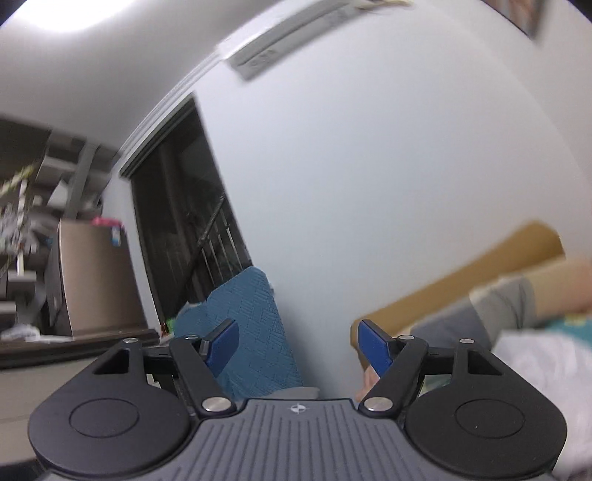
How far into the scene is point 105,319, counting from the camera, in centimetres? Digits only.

139.5

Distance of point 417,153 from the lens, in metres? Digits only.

0.977

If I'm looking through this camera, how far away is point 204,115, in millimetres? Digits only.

1696

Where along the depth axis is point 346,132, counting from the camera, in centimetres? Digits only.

114.6

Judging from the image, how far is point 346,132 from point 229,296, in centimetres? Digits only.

91.6

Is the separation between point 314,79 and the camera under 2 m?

Yes

